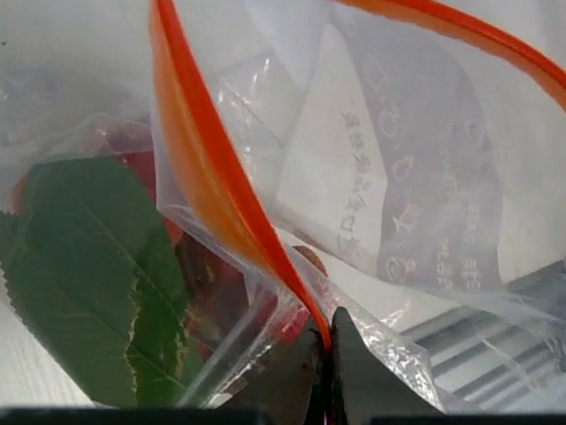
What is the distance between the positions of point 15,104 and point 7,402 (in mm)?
143

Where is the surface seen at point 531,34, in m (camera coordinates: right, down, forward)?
(0.211, -0.151, 0.434)

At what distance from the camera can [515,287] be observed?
47.0 cm

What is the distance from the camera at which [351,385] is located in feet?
0.288

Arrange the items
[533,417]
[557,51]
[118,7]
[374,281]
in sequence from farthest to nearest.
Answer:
[557,51] > [374,281] > [118,7] > [533,417]

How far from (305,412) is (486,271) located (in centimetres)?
41.8

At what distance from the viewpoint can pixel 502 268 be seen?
1.521 ft

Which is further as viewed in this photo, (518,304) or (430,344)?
(518,304)

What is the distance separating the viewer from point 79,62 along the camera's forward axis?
0.894 feet

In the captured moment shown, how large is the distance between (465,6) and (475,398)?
0.317 metres

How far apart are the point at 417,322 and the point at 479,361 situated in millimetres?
80

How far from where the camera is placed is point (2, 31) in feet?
0.844

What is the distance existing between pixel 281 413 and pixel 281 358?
0.028 meters

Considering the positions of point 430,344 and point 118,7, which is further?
point 430,344

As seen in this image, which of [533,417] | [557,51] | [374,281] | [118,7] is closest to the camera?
[533,417]

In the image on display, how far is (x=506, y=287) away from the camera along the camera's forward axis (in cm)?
46.5

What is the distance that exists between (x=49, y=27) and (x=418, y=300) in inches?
11.97

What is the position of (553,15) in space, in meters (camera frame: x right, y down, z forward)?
(0.237, -0.173, 0.447)

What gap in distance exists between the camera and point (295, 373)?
0.312 ft

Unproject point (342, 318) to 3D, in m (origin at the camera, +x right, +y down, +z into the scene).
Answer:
(0.015, 0.027, 0.133)

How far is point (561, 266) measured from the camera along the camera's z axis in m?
0.497

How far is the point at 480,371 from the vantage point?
427mm

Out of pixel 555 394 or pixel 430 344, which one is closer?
pixel 430 344
